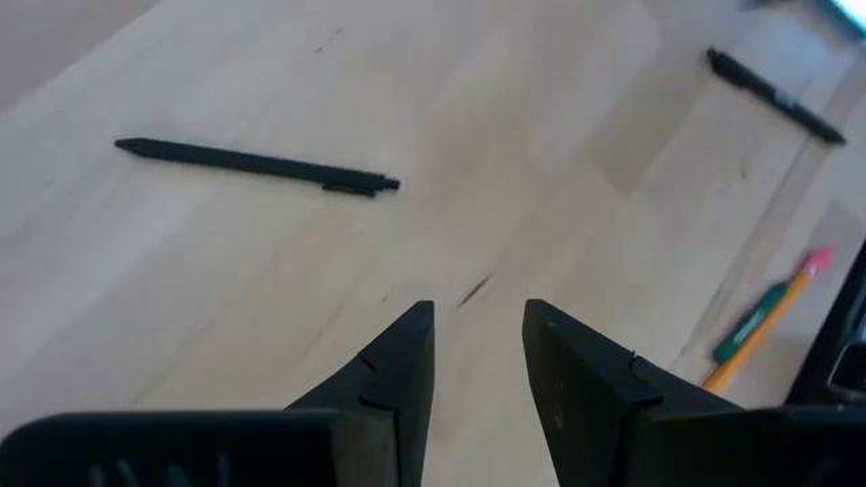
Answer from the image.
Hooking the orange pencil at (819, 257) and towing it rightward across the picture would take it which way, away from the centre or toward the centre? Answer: away from the centre
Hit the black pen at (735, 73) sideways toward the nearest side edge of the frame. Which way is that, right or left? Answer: right
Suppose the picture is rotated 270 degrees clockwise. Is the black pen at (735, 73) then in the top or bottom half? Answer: top
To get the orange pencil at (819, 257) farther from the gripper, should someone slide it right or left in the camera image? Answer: right
